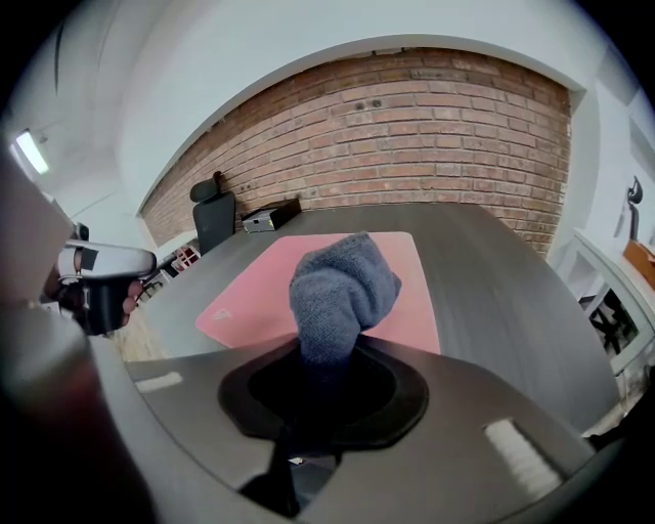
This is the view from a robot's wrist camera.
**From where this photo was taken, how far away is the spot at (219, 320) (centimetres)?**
26.6 centimetres

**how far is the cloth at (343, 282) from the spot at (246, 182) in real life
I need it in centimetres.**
106.0 centimetres

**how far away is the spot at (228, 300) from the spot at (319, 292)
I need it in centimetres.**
32.9 centimetres

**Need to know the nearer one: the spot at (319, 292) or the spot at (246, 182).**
The spot at (319, 292)

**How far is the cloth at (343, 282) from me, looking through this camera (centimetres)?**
9.0 centimetres

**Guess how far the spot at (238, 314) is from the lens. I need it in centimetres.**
27.4 centimetres

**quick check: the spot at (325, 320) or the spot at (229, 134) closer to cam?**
The spot at (325, 320)

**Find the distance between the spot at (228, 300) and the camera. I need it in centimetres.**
31.6 centimetres

